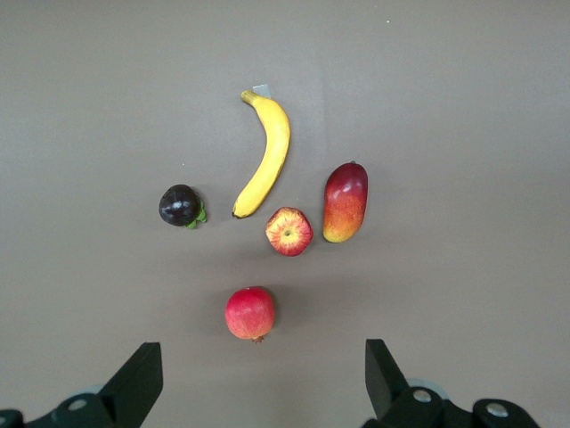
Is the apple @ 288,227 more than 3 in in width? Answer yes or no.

no

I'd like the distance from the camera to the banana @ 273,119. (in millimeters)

500 mm

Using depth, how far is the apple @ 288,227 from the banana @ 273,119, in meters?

0.157 m

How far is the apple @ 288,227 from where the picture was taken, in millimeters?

495 mm

